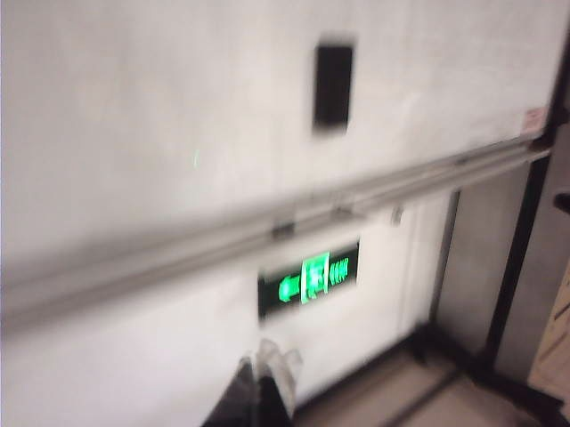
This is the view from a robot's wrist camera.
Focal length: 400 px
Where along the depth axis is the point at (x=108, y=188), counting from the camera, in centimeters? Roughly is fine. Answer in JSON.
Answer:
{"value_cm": 43}
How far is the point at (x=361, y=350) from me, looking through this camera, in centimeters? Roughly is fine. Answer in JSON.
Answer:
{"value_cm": 141}
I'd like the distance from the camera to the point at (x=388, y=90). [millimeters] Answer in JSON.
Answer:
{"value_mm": 628}
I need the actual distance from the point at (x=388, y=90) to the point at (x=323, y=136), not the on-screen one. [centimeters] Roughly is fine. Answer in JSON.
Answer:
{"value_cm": 14}
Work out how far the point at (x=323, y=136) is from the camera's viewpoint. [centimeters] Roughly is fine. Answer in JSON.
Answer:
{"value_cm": 59}
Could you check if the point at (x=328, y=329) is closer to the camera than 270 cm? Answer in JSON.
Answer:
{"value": true}
